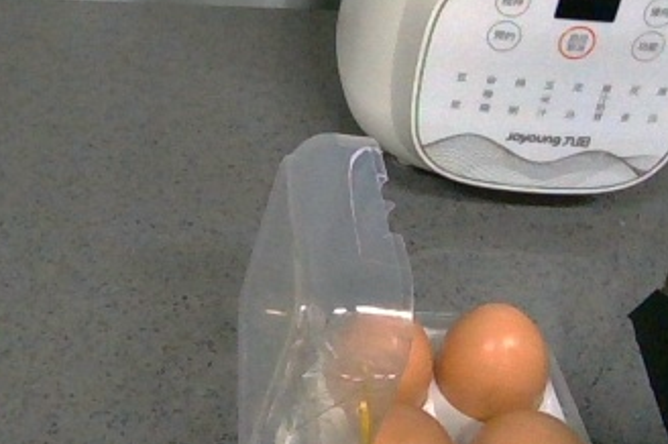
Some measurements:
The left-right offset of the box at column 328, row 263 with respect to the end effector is 0.02 meters right.
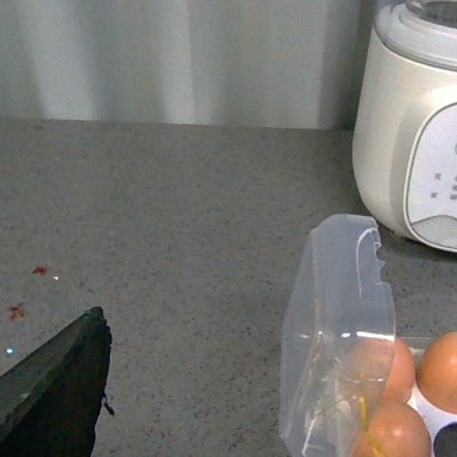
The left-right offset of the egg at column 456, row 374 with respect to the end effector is 0.09 meters right.
